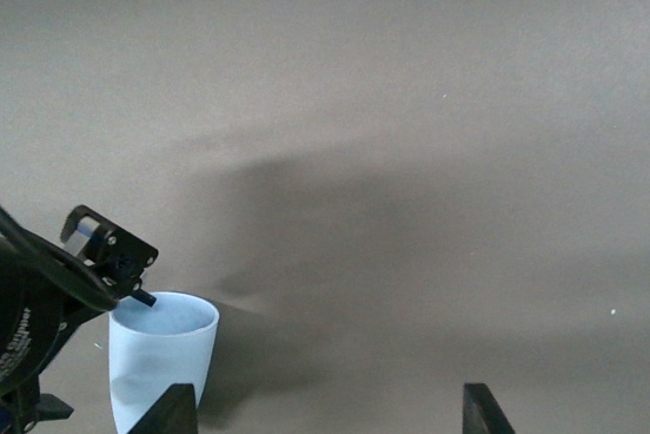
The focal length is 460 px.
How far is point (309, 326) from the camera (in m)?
0.377
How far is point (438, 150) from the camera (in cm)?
34.9
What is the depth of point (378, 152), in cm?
35.6
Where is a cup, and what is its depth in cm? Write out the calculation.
Pixel: (160, 343)
Edge pixels: (110, 364), (209, 364)
Size in the image = 209 - 110 = 99 px
True size ≈ 6.6 cm
Distance from the camera = focal length · true size / size in the image = 460 · 6.6 / 99 = 30.7 cm
